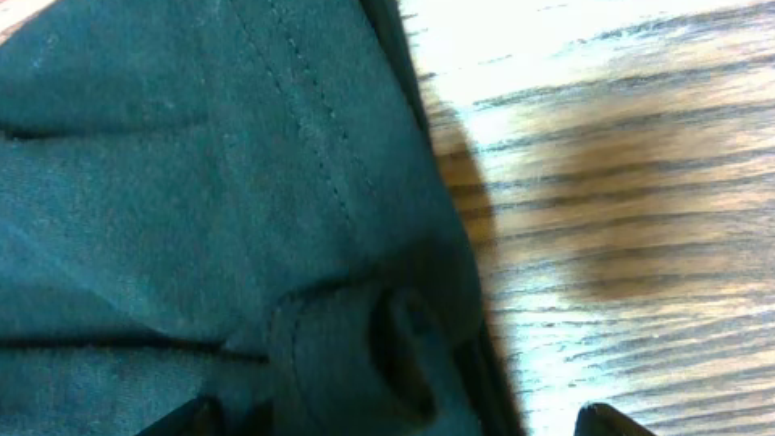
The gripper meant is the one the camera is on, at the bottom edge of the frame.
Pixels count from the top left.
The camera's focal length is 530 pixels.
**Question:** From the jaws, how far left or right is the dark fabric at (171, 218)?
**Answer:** Left: 55 mm.

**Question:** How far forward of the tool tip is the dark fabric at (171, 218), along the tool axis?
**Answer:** 46 mm.

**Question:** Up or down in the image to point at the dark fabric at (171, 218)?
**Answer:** Up.

